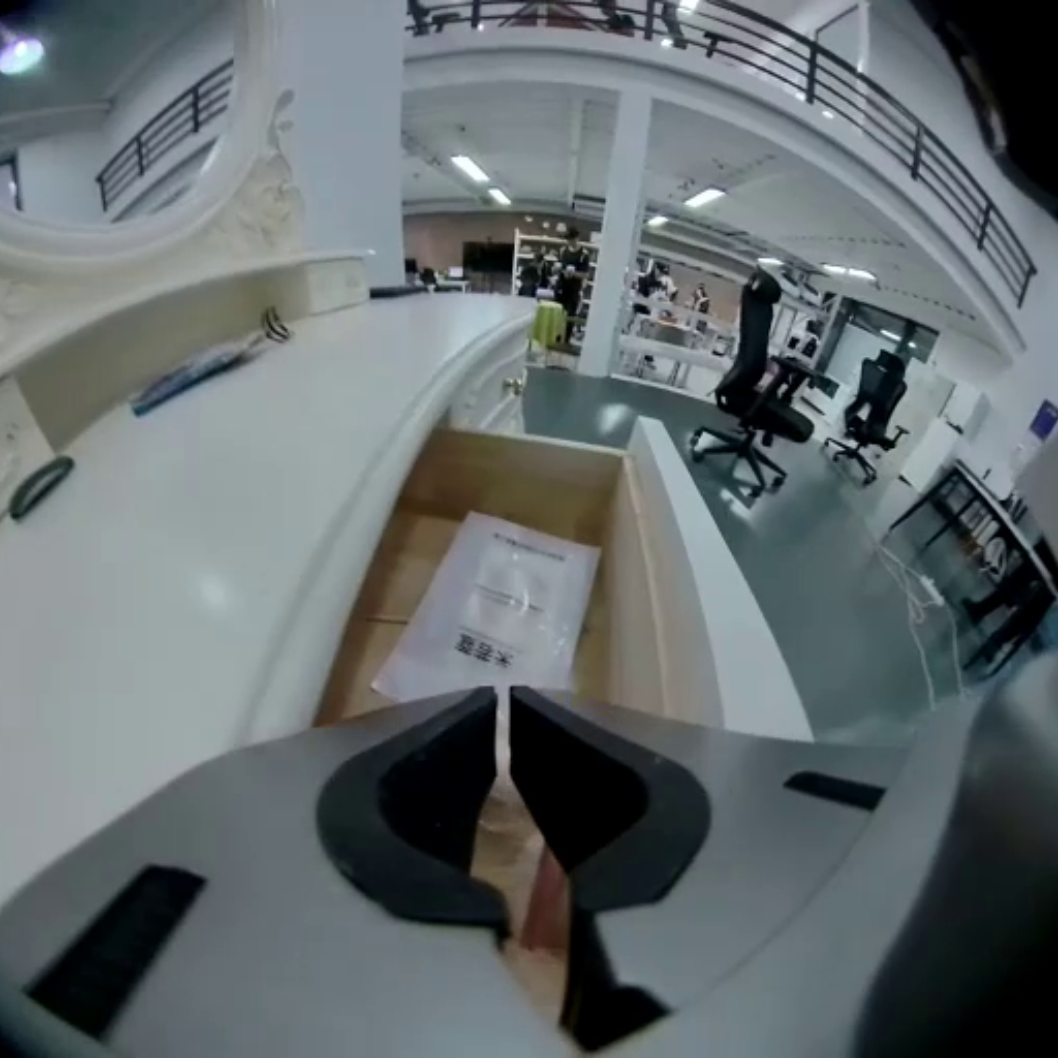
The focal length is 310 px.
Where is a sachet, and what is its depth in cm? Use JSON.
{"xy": [499, 606], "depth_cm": 20.8}
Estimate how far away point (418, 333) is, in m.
0.242
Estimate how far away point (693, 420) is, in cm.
208.6
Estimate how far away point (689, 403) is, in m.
2.359
